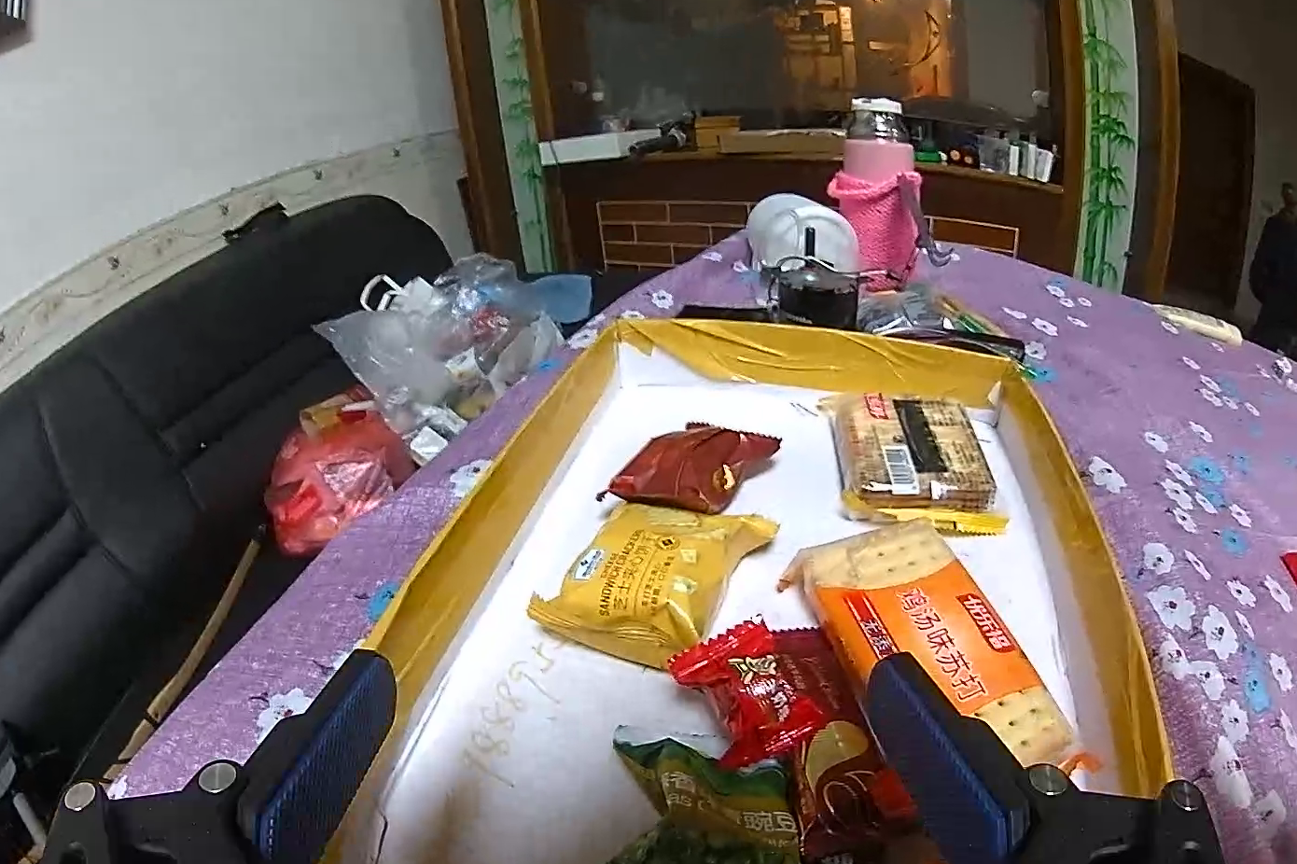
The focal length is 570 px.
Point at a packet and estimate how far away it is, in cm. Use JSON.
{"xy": [642, 595], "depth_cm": 17.1}
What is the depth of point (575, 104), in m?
1.232
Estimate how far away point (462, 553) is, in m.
0.196
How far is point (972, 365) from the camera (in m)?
0.263
